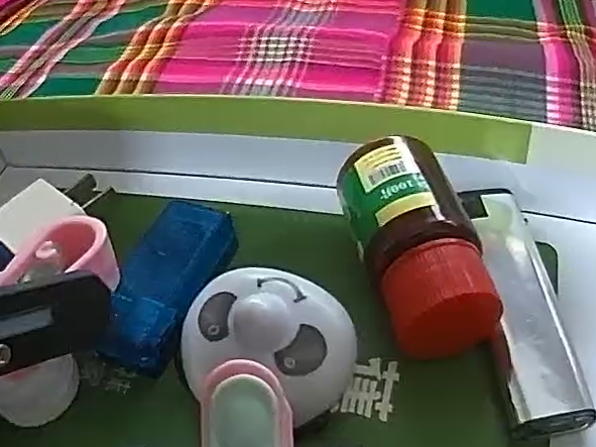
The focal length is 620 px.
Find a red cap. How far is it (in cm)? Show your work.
Position in the image: (444, 306)
Edges: (391, 321), (490, 277)
Size in pixels = sqrt((490 - 391)^2 + (321 - 277)^2) = 108 px
Physical size: about 2.6 cm
Distance from the camera = focal length * physical size / size in pixels = 620 * 2.6 / 108 = 14.9 cm
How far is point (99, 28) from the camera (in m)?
0.315
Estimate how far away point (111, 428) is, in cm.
16.2
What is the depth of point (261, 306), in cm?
14.8
